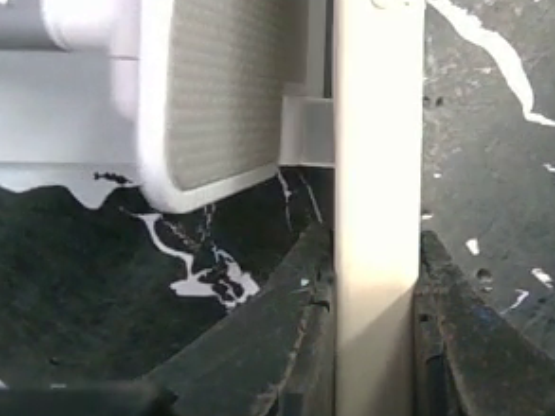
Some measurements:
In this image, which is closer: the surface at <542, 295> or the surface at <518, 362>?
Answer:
the surface at <518, 362>
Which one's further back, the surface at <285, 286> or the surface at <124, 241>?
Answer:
the surface at <124, 241>
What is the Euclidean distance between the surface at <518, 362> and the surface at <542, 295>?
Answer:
15.1 cm
